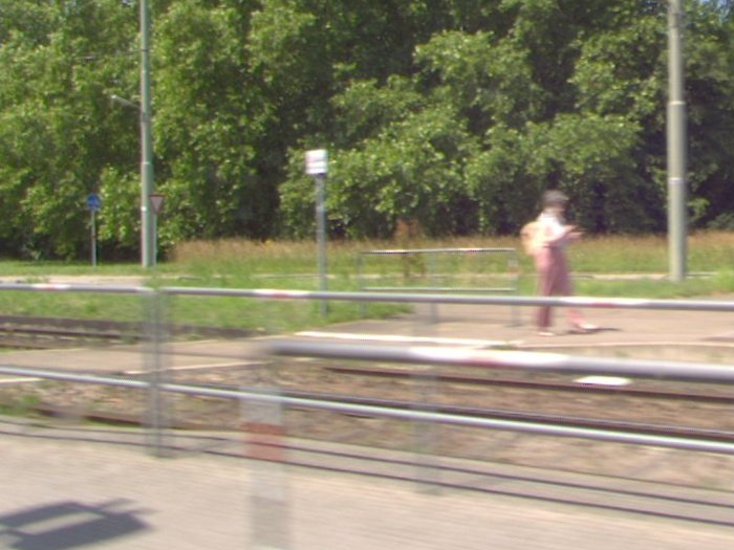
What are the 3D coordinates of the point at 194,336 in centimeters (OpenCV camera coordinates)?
(-229, 82, 1518)

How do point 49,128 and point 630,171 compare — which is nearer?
point 630,171

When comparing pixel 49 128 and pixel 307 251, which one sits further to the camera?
pixel 49 128

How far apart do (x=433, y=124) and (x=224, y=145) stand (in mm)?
9346

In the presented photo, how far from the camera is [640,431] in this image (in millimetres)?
7141

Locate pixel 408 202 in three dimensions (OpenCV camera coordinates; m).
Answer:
(1.72, -2.74, 41.24)

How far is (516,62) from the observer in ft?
142

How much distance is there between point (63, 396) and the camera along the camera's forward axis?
34.9 ft

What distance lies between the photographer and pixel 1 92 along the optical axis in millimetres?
59483

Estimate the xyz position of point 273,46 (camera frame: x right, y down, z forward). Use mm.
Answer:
(-3674, -9170, 44688)

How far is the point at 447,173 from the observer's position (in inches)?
1642

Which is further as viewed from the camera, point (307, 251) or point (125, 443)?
point (307, 251)

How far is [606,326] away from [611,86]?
3068cm

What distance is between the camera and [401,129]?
149 feet

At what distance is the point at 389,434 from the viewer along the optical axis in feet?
26.5

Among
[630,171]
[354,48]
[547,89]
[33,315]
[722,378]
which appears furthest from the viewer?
[354,48]

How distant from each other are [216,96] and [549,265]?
38.7 metres

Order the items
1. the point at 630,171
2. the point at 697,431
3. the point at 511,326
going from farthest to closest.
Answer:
the point at 630,171, the point at 511,326, the point at 697,431

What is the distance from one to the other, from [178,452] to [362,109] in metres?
40.2

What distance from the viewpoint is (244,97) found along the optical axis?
48250 mm

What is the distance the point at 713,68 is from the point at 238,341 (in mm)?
33657

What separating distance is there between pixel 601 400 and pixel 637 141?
113ft

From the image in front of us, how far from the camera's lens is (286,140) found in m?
48.1
